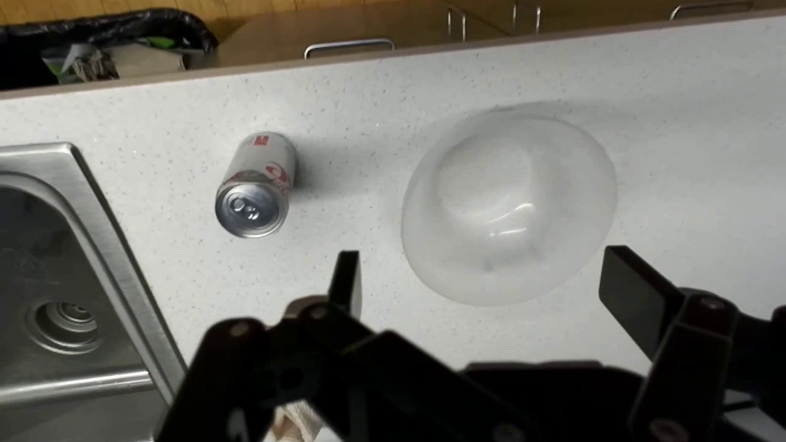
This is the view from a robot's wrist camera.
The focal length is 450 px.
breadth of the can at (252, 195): 0.052 meters
